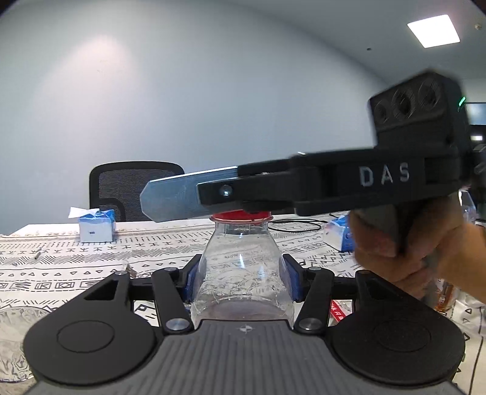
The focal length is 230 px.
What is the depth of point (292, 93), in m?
1.968
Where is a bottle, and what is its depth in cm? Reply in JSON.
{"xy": [238, 284], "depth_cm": 10.1}
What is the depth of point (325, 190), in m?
0.072
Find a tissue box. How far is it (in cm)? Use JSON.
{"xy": [97, 228], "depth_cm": 53.0}
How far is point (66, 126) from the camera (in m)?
1.194
